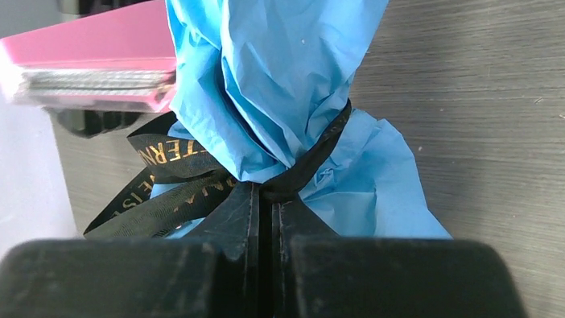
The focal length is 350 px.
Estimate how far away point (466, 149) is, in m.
0.266
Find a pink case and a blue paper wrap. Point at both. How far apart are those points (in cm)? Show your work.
Pink case: at (92, 63), depth: about 28.8 cm
Blue paper wrap: at (277, 2), depth: about 10.3 cm
Difference across the image: about 15.5 cm
Depth difference = 28.8 - 10.3 = 18.5 cm
Total distance = sqrt(difference across the image^2 + depth difference^2) = sqrt(15.5^2 + 18.5^2) = 24.1 cm
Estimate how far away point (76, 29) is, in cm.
29.2
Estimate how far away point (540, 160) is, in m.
0.240
